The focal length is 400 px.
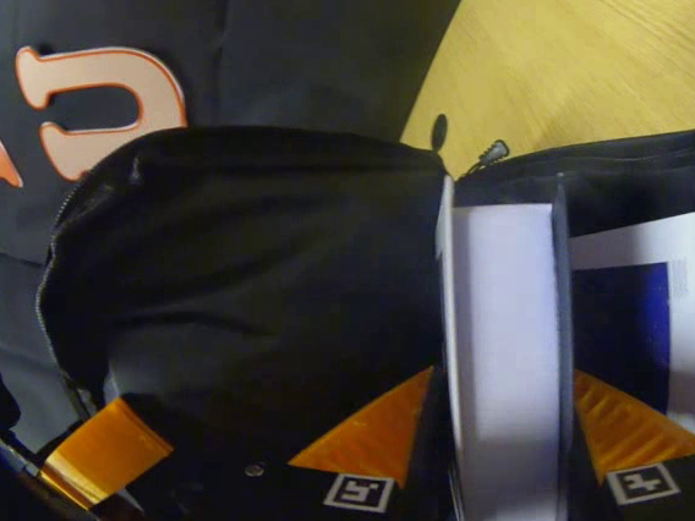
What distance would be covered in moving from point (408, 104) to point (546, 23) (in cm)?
38.0

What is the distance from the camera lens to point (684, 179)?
0.427 ft

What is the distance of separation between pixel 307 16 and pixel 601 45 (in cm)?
39.5

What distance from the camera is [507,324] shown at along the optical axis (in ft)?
0.342

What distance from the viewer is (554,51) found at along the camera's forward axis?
0.826 ft

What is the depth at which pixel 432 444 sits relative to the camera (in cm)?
10.1

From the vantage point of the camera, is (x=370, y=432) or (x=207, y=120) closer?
(x=370, y=432)

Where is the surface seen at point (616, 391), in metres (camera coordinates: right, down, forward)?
(0.083, 0.054, 0.101)

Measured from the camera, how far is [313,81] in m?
0.547

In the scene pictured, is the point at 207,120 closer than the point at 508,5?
No

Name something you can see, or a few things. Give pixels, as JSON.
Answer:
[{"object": "blue-covered book", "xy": [673, 303]}]

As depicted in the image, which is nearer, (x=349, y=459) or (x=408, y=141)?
(x=349, y=459)

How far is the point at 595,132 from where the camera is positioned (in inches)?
8.64

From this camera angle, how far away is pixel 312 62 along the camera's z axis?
1.683 ft

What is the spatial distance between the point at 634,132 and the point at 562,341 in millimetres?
184

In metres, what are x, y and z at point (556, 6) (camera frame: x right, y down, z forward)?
(0.162, -0.253, 0.239)

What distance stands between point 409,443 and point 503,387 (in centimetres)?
3.3

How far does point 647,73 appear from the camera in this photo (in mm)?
161
